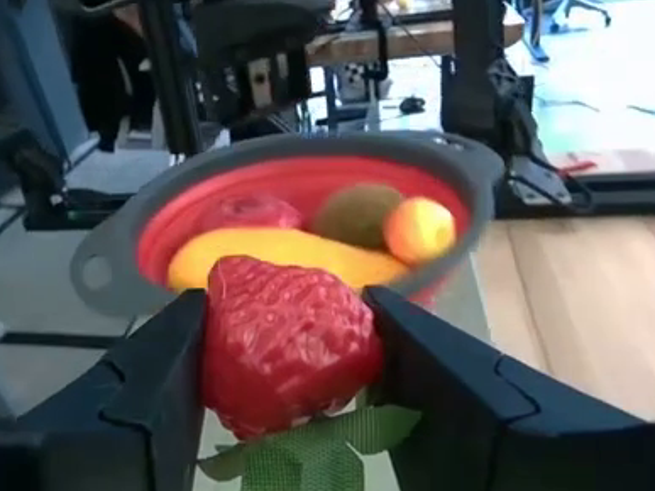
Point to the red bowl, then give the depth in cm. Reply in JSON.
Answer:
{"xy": [449, 176], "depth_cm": 32.4}

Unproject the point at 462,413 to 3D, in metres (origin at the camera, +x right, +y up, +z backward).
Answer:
(0.017, -0.021, -0.073)

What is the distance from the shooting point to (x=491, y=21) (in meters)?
0.560

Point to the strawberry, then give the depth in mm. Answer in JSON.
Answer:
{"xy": [286, 339], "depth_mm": 91}

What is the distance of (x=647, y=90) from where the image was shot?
3276 millimetres

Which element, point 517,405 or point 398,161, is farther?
point 398,161

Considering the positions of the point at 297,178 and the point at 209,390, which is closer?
the point at 209,390

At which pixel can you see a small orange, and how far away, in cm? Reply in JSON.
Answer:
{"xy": [420, 227], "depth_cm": 24.6}

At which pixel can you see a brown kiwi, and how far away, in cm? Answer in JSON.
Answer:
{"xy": [357, 212], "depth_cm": 29.6}

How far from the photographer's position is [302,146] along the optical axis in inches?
15.05

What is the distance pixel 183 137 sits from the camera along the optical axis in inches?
26.07

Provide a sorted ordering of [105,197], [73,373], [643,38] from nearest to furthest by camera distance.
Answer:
[105,197] → [73,373] → [643,38]

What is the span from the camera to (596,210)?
0.671 m

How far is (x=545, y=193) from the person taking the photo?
0.670 meters

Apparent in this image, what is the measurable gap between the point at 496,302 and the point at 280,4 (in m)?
0.423

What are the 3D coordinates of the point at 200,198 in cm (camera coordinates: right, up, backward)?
(-8.4, 3.1, -35.7)

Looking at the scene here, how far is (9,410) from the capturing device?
0.805 meters

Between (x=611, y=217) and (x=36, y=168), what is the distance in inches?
28.37

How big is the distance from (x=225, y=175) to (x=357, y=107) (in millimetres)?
2711

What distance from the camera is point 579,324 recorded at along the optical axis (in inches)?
20.63

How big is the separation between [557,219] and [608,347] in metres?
0.216
